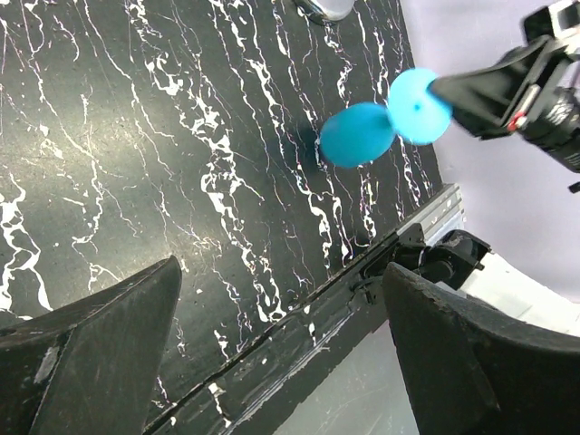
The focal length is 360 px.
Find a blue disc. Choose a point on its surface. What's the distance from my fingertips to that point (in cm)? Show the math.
Where the fingertips would meet: at (279, 265), depth ≈ 14.9 cm
Blue disc: at (420, 115), depth ≈ 36.1 cm
Forward = object depth - fingertip depth = 36.1 - 14.9 = 21.2 cm
Right of the fingertips ≈ 14.1 cm
Down from the fingertips ≈ -12.5 cm
Total distance = √(forward² + right² + down²) = √(21.2² + 14.1² + (-12.5)²) = 28.4 cm
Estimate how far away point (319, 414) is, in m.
0.525
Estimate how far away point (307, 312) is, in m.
0.513
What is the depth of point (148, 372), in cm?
11.5
